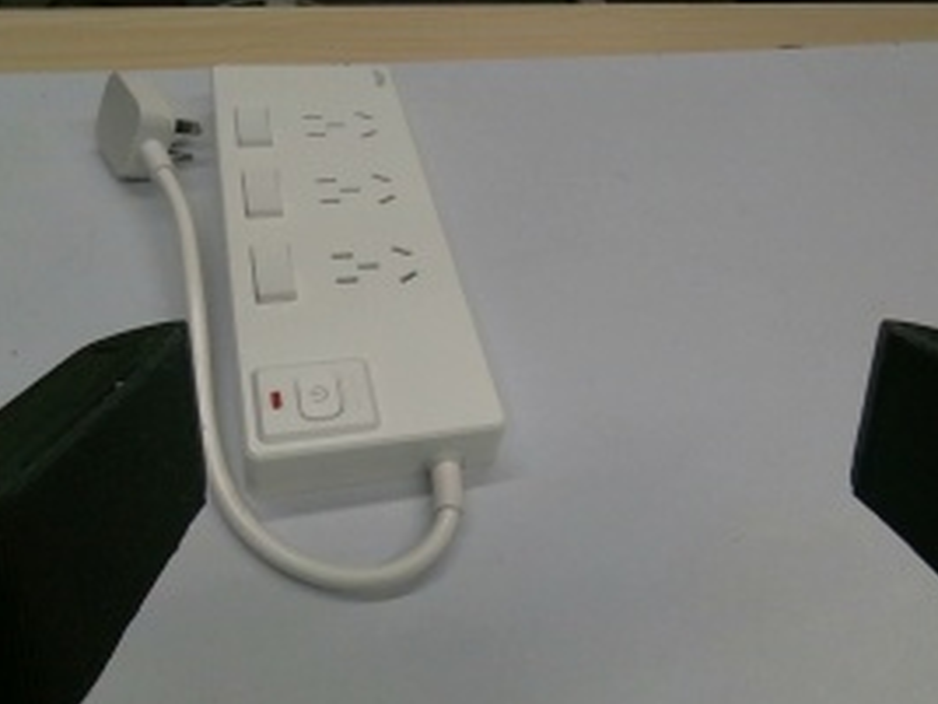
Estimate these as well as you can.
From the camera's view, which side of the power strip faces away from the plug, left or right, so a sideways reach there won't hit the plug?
right
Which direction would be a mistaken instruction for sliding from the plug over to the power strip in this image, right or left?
left
